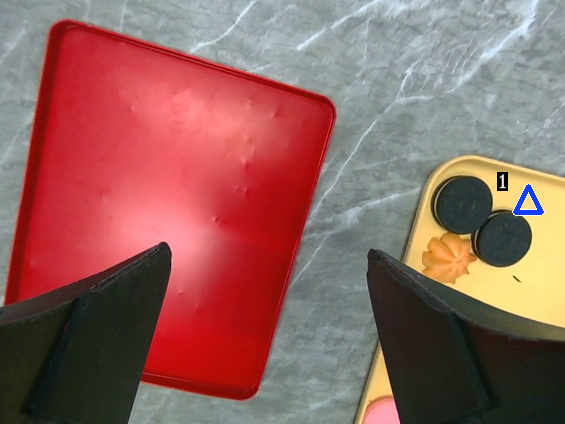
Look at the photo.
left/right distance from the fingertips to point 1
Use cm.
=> right by 20.9
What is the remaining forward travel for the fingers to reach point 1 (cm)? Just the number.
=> 11.0
